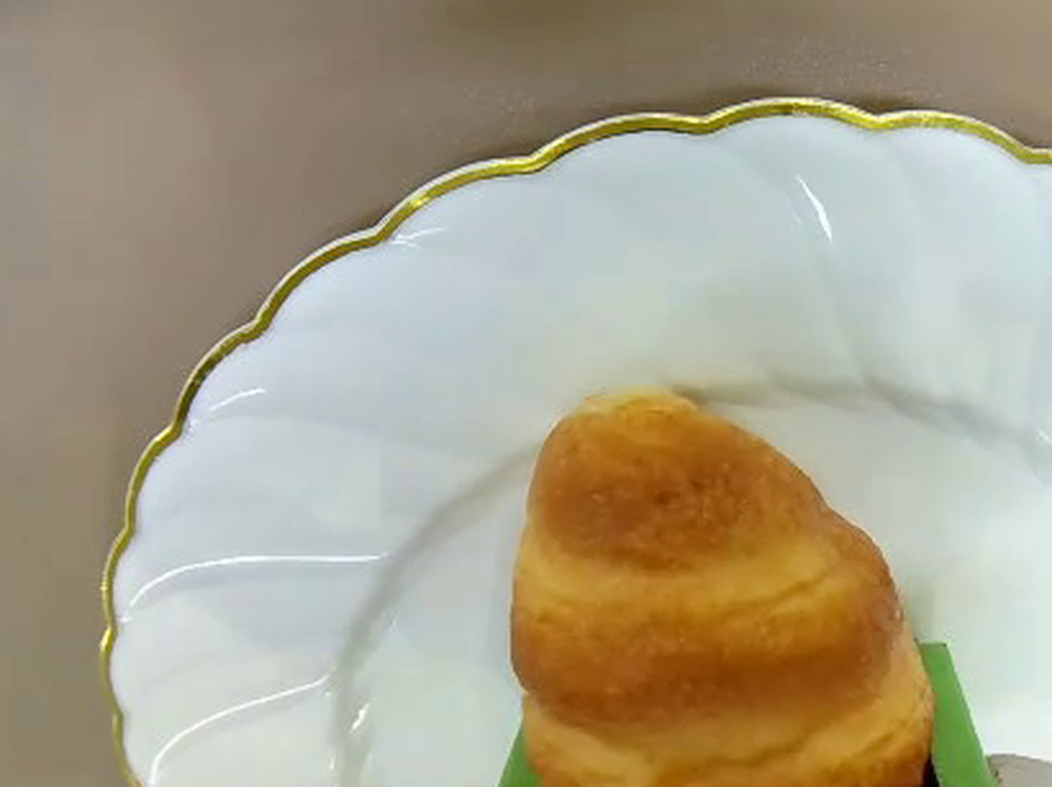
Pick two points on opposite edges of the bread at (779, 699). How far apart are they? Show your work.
Real size: about 5.1 cm
Edge pixels: (529, 759), (919, 666)
Size in the image = sqrt((919 - 529)^2 + (759 - 666)^2) = 401 px
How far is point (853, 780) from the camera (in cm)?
10.5
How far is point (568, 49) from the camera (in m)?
0.11
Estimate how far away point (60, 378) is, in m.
0.12
